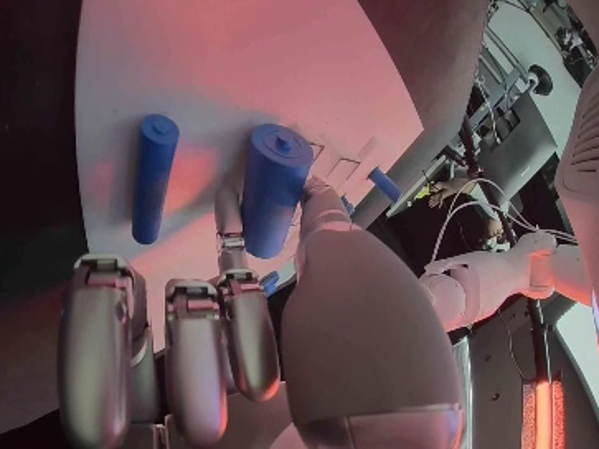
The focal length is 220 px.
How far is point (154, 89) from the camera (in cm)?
6.2
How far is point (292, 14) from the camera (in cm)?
6.8
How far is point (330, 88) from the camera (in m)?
0.11
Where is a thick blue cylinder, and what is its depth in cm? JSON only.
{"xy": [159, 137], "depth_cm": 6.4}
